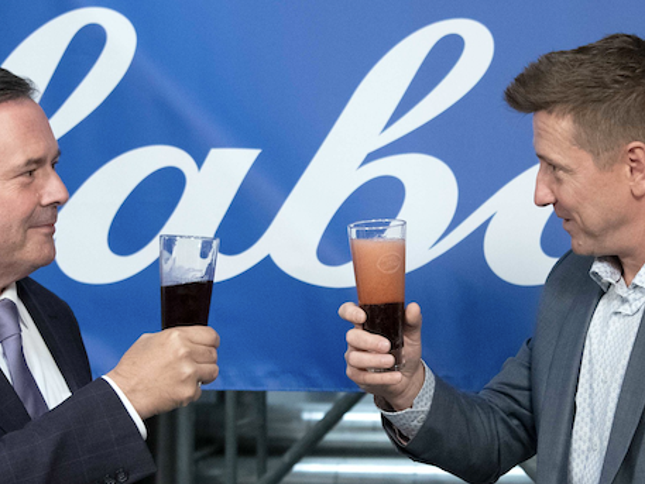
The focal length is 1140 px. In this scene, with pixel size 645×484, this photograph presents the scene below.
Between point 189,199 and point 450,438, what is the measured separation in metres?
0.89

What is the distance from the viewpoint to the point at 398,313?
5.13 ft

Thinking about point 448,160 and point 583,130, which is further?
point 448,160

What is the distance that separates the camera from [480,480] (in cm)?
181

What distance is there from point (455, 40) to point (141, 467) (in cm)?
128

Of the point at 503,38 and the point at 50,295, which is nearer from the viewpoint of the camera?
the point at 50,295

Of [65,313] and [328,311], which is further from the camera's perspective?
[328,311]

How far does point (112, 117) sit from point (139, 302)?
393 millimetres

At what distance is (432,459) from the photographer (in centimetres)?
175

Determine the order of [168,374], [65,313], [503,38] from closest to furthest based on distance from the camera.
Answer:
1. [168,374]
2. [65,313]
3. [503,38]

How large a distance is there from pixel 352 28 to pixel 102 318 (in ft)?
2.61

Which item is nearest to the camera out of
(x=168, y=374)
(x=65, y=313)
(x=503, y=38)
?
(x=168, y=374)

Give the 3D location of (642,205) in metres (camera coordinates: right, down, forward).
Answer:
(0.45, -0.05, 1.59)

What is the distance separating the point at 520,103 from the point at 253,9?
0.86 meters

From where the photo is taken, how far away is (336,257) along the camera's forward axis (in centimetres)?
235

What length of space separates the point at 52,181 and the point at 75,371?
12.1 inches

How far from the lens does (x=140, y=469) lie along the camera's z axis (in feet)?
4.43

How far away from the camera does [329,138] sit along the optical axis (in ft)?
7.67

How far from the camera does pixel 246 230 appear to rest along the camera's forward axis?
2363 mm

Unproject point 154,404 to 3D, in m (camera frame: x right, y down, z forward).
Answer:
(-0.20, 0.20, 1.37)

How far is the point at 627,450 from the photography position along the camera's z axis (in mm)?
1499

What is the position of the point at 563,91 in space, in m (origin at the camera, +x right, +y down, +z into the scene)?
(0.34, -0.21, 1.60)

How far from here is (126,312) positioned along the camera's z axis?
2.39m
